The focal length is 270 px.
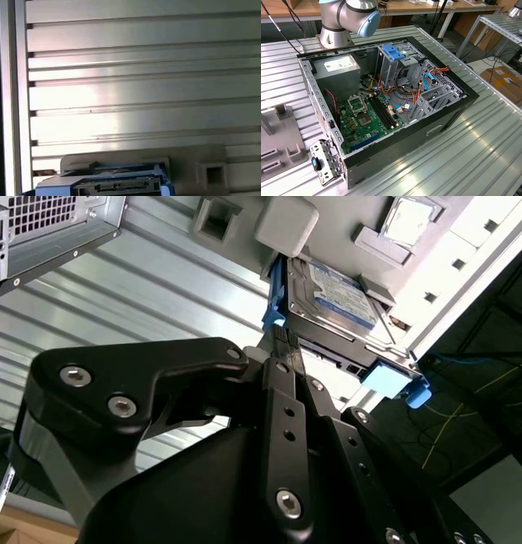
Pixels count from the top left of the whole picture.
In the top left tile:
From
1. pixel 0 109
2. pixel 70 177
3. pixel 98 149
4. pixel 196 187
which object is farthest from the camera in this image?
pixel 0 109

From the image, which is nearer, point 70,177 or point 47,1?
point 70,177

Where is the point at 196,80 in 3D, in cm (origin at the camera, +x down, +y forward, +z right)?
(-2.4, 36.2, 8.9)

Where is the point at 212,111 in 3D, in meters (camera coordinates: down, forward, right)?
(0.018, 0.354, 0.111)

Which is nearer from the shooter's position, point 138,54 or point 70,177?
point 70,177

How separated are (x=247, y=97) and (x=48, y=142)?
0.28 m

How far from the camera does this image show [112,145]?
360 millimetres

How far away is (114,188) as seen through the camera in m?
0.20

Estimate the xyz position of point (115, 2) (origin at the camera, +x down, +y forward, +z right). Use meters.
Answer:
(-0.131, 0.385, -0.019)

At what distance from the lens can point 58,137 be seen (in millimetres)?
368

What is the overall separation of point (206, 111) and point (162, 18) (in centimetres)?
14.3

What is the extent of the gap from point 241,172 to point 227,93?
0.11 m

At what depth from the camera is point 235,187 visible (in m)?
0.34

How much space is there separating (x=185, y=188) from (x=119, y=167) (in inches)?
3.62

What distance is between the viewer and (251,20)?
0.36 m

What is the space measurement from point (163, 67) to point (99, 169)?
158mm

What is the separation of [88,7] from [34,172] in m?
0.24

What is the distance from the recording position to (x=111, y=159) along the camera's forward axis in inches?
13.97

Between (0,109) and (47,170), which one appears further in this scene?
(0,109)

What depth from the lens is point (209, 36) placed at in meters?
0.37

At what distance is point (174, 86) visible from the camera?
1.191 feet

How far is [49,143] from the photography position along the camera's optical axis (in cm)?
37.0

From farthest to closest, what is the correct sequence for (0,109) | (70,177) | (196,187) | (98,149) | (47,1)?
(0,109) > (47,1) > (98,149) > (196,187) > (70,177)
